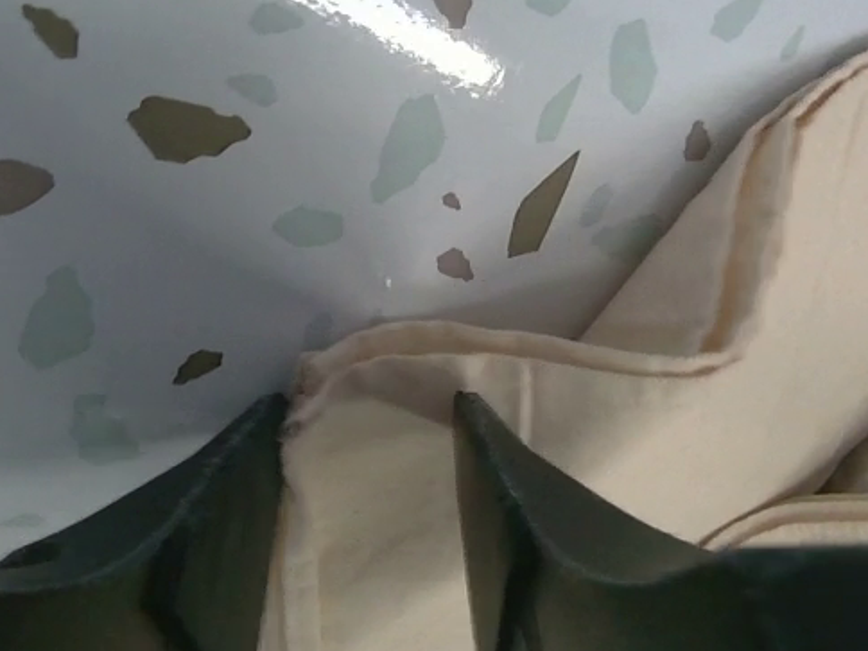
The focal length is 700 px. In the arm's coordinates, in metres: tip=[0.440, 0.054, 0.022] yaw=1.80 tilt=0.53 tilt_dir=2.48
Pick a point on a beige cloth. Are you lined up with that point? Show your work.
Beige cloth: pixel (795, 316)
Going straight down, the gripper lands at: (366, 394)
Gap right in the image ≈ 0.138 m
Gap up in the image ≈ -0.015 m, ignoring height (the point only appears above the landing spot because of the viewpoint)
Image right, in the arm's axes = (cos(yaw), sin(yaw)) = (cos(1.80), sin(1.80)) = (-0.227, 0.974)
Image up, in the arm's axes = (-sin(yaw), cos(yaw)) = (-0.974, -0.227)
Move = gap right × image right + gap up × image up = 0.138 × (-0.227, 0.974) + (-0.015) × (-0.974, -0.227) = (-0.017, 0.138) m
Target = tip + move = (0.440, 0.054) + (-0.017, 0.138) = (0.423, 0.192) m
Distance to move = √((-0.017)² + 0.138²) = 0.139 m
Lined up (within 0.02 m)? 0.139 ≥ 0.02, so no
